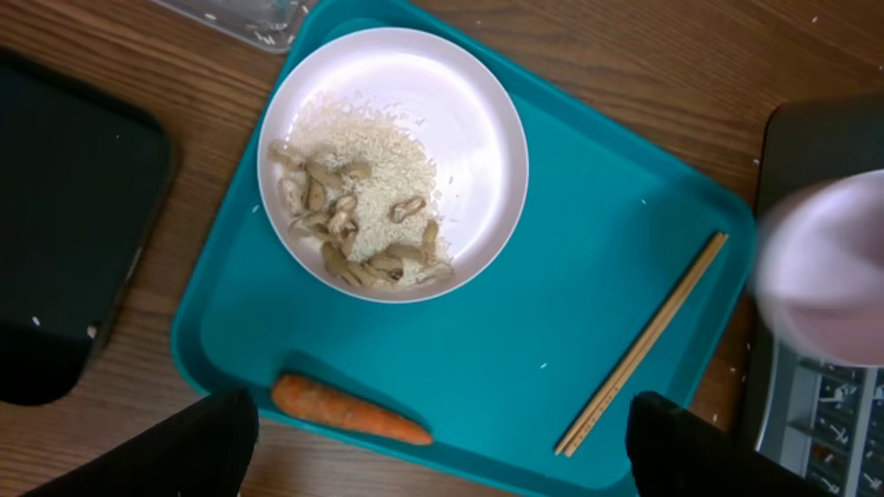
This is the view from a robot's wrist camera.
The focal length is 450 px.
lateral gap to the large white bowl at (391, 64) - 3.6 centimeters to the left.
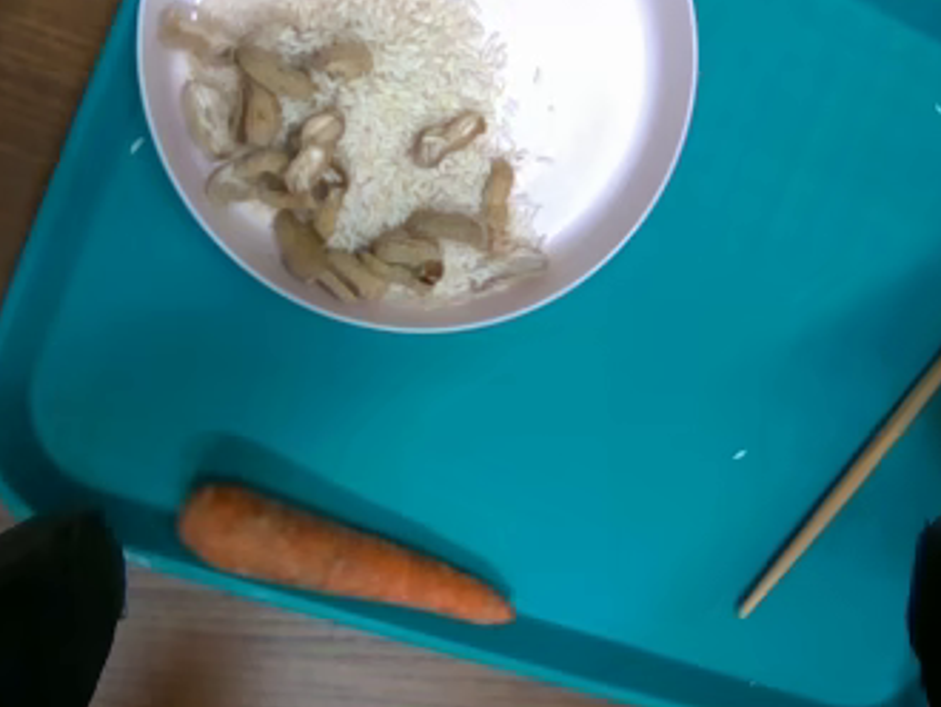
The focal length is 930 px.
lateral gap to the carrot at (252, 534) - 8.9 centimeters to the left.
